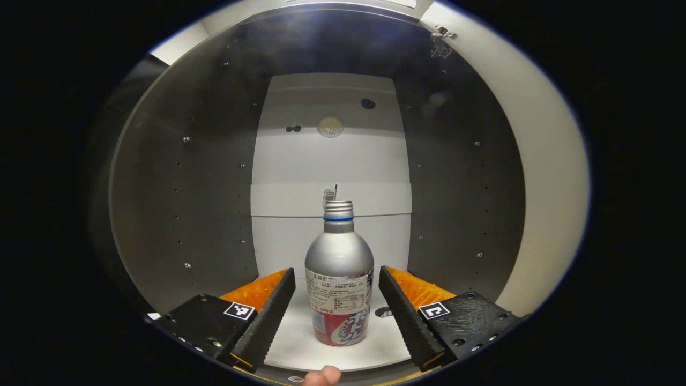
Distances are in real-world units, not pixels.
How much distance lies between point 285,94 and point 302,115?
0.099 metres

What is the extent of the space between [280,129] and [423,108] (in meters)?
0.302

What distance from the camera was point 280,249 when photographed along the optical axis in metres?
0.316

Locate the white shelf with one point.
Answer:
(289, 348)

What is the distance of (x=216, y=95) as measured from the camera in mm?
154

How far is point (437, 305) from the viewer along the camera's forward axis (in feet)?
0.221

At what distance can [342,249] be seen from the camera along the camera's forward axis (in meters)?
0.121

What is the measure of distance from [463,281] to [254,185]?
1.351 ft

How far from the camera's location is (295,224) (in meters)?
0.320

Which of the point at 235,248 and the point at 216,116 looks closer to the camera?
the point at 216,116

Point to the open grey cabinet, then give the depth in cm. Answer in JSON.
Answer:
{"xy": [203, 176], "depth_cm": 16.8}

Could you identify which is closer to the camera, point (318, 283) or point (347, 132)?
point (318, 283)

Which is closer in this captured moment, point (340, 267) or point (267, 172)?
point (340, 267)

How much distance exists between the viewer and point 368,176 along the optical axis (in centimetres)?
34.2

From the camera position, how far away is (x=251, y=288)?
0.097m

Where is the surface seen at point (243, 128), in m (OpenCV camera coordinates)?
(-0.188, -0.141, 0.266)

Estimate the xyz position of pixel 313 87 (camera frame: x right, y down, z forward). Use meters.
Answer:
(-0.073, -0.311, 0.359)

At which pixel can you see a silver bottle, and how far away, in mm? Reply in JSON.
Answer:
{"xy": [338, 279], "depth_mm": 111}

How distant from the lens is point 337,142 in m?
0.349

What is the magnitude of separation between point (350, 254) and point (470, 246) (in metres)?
0.163
